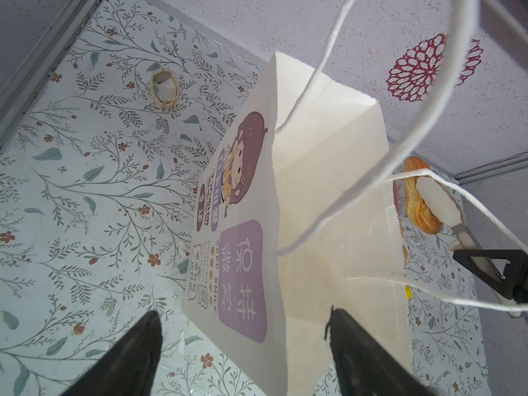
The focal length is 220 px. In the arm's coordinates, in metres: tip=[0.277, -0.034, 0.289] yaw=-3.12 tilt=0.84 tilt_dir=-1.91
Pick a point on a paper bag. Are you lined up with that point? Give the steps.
Paper bag: pixel (259, 299)
Where the gripper would land if lowered straight down: (179, 286)
Offset right in the picture ≈ 0.022 m
Offset up in the picture ≈ 0.005 m (measured parallel to the ground, though from here the point appears below the landing spot)
Picture right, in the arm's axes = (cos(yaw), sin(yaw)) = (cos(-3.12), sin(-3.12)) = (-1.000, -0.022)
Picture up, in the arm's axes = (-sin(yaw), cos(yaw)) = (0.022, -1.000)
Move = offset right * picture right + offset up * picture up = 0.022 * (-1.000, -0.022) + 0.005 * (0.022, -1.000) = (-0.022, -0.005) m
Target = tip + move = (0.277, -0.034) + (-0.022, -0.005) = (0.255, -0.039) m
Length of the move = sqrt((-0.022)^2 + (-0.005)^2) = 0.023 m
Lined up (within 0.02 m)? 0.023 >= 0.02, so no
